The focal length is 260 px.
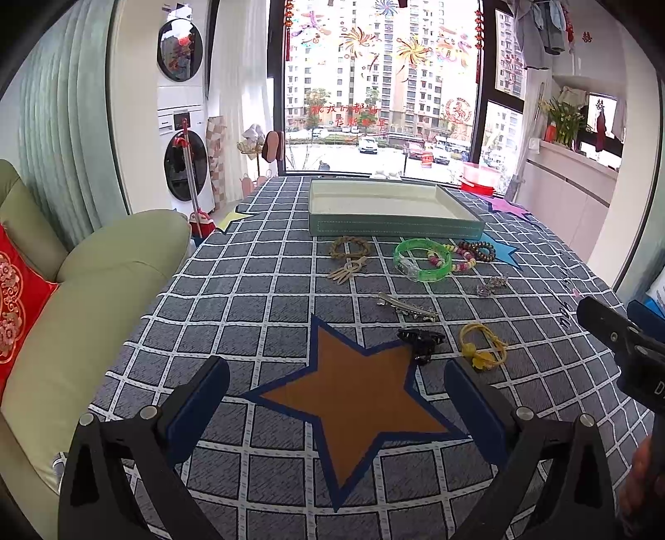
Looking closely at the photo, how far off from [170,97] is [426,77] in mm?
1934

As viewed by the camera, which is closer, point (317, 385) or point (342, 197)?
point (317, 385)

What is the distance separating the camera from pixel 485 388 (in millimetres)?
73

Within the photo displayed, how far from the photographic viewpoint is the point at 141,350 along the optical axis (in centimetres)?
18.7

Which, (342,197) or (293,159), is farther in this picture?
(293,159)

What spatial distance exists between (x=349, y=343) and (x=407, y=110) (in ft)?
7.357

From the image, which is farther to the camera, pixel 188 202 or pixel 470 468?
pixel 188 202

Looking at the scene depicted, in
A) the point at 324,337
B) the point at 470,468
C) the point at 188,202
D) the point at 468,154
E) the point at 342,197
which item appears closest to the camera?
the point at 470,468

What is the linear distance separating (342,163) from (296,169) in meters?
0.420

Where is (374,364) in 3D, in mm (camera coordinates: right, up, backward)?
(34, -75, -194)

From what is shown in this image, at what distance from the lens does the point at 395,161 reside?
6.885ft

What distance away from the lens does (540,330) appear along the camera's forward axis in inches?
8.56

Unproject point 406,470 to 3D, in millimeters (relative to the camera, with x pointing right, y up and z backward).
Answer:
(47, -126, -121)

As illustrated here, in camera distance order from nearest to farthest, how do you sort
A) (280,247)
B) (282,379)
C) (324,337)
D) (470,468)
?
(470,468) < (282,379) < (324,337) < (280,247)

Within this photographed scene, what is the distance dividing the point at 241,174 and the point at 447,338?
2.090 m

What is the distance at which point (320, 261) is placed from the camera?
0.316 metres

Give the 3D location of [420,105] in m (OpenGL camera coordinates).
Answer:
(0.743, 1.422, -1.775)

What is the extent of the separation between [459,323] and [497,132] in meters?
2.440

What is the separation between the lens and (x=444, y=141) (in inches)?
75.82

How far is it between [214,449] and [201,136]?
77.56 inches

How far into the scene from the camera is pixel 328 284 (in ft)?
0.916

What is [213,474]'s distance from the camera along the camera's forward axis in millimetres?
112

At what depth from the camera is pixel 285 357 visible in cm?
19.7
